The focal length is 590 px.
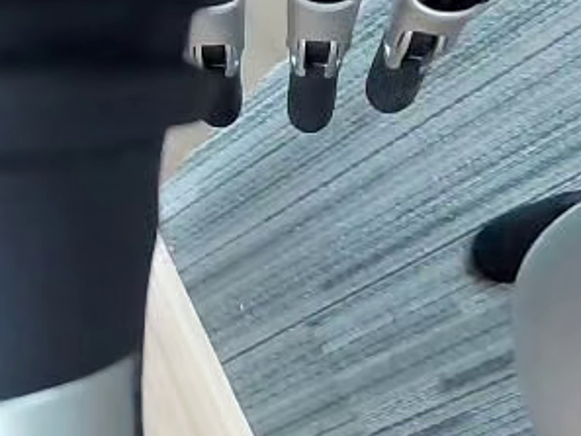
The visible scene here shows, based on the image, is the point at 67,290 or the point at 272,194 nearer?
the point at 67,290

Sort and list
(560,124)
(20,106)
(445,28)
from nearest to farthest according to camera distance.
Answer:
1. (20,106)
2. (445,28)
3. (560,124)

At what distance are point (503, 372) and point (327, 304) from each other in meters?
0.18

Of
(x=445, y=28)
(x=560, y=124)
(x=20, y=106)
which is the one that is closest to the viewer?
(x=20, y=106)

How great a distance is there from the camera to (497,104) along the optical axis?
59.8 centimetres

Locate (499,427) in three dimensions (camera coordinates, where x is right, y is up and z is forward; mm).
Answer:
(197, -200, 575)

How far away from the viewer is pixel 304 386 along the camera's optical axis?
2.076 ft

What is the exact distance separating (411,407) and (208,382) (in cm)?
21.2

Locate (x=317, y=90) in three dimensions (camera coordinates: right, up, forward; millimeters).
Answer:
(9, 46, 223)

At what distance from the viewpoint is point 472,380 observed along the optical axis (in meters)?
0.58

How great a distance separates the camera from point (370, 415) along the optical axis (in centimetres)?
61.0

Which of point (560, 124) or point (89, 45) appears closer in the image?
point (89, 45)

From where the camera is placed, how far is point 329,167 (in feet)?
2.12

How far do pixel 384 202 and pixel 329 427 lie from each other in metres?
0.24

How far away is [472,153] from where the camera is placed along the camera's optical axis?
0.60 metres

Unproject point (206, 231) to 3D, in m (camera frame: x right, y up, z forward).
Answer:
(-0.100, -0.016, 0.683)

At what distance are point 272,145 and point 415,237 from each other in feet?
0.61

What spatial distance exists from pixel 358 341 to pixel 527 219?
198mm

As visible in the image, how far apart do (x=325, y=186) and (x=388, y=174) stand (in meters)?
0.07

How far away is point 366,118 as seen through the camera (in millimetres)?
637

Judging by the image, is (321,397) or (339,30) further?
(321,397)

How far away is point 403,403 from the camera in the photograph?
0.60 meters

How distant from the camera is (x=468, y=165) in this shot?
23.73 inches
